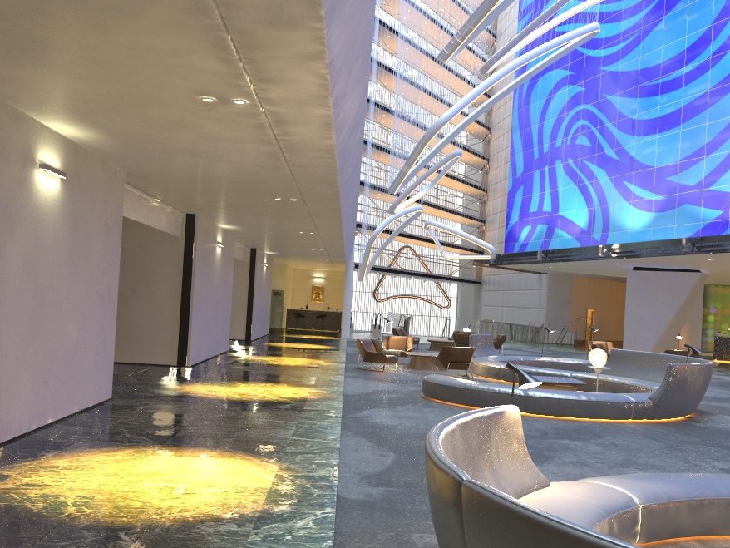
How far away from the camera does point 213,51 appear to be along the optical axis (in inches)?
216

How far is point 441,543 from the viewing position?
3434 mm

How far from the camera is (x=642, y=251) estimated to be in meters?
30.2

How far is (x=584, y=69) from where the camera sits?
120 ft

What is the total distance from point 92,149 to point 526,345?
98.5 ft

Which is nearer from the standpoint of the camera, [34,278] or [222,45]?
[222,45]

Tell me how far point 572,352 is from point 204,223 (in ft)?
68.0

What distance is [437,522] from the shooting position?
11.2ft

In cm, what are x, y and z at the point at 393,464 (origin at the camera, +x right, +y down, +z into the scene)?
(30, 200, 768)

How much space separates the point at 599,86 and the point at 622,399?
26.8 meters

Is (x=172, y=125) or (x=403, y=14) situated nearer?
(x=172, y=125)

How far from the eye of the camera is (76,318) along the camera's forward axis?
9528 mm

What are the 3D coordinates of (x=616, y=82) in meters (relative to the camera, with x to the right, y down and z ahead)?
(11.56, -8.77, 33.97)

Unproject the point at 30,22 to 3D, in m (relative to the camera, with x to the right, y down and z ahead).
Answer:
(-2.28, -1.71, 5.12)

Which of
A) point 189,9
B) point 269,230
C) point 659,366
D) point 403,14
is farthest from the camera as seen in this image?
point 403,14

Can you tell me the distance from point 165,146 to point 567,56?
3298cm

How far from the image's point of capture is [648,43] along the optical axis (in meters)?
32.0

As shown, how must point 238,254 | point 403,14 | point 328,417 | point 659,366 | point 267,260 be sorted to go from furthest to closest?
point 267,260 → point 403,14 → point 238,254 → point 659,366 → point 328,417

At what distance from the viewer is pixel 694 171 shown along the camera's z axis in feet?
94.5

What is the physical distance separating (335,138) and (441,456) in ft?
17.5

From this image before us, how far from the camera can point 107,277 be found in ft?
35.0

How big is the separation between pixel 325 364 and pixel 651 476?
543 inches

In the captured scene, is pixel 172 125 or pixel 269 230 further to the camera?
pixel 269 230
